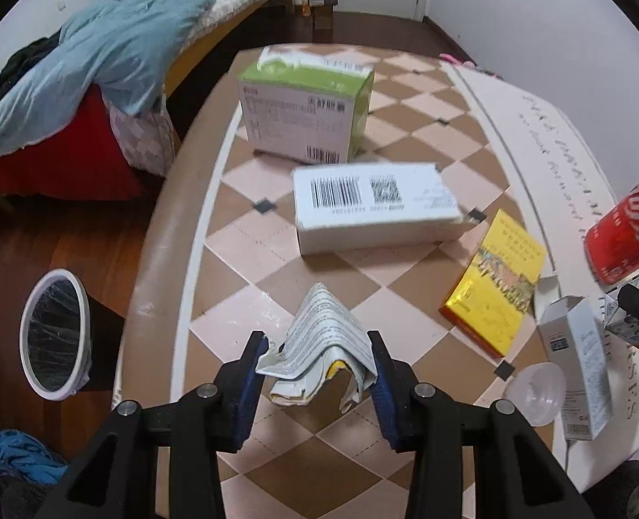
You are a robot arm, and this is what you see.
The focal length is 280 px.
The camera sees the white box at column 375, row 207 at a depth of 154 millimeters.
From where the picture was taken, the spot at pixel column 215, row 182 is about 208 millimeters away.
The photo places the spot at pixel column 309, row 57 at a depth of 167 millimeters.
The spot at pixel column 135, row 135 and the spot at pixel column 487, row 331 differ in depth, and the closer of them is the spot at pixel column 487, row 331.
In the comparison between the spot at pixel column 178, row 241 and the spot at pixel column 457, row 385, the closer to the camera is the spot at pixel column 457, row 385.
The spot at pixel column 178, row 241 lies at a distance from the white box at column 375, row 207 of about 140 millimeters.
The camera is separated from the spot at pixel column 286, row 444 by 130 millimeters.
